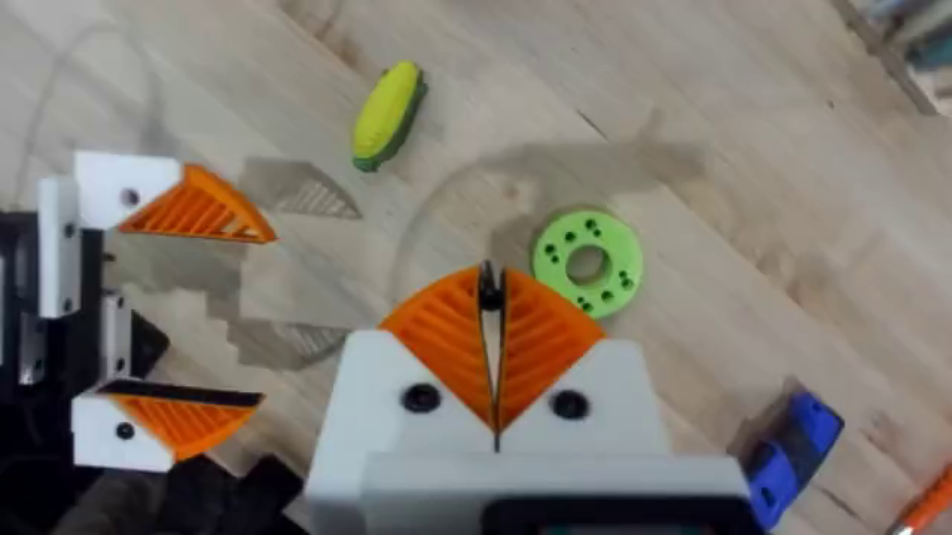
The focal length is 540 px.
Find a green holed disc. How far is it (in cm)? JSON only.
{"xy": [586, 229], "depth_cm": 44.3}
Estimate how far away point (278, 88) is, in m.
0.45
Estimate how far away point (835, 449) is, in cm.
48.6
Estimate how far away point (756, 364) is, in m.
0.48
